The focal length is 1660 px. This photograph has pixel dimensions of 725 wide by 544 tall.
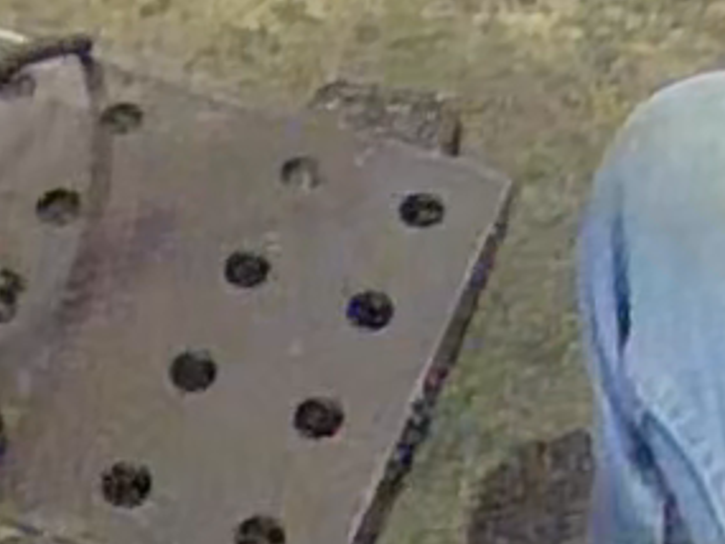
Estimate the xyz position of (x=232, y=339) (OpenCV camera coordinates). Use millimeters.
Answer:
(-69, 36, 878)

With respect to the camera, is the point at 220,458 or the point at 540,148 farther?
the point at 540,148

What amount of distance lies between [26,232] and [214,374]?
0.430 feet

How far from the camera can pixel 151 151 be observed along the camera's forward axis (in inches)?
37.10

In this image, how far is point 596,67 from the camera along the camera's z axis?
1071 millimetres

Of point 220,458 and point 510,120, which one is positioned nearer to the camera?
point 220,458

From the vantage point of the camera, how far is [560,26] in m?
1.095

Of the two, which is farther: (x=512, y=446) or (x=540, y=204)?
(x=540, y=204)

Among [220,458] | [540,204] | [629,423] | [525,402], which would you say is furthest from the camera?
[540,204]

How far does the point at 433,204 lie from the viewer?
3.037ft

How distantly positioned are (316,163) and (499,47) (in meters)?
0.199

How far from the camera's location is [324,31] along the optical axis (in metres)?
1.095

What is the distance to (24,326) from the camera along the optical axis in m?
0.861

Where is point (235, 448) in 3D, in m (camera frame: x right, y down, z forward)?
(-0.065, 0.089, 0.846)

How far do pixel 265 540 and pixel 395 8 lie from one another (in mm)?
431

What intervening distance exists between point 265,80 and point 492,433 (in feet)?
0.909

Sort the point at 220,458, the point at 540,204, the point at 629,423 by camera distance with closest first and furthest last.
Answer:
1. the point at 629,423
2. the point at 220,458
3. the point at 540,204

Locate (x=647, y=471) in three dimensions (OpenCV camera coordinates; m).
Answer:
(0.101, 0.070, 0.604)

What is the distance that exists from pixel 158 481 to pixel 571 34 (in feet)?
1.431

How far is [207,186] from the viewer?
931 millimetres

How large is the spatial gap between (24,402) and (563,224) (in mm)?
356

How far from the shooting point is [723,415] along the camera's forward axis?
0.570 meters

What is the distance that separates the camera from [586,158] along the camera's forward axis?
1.042 meters
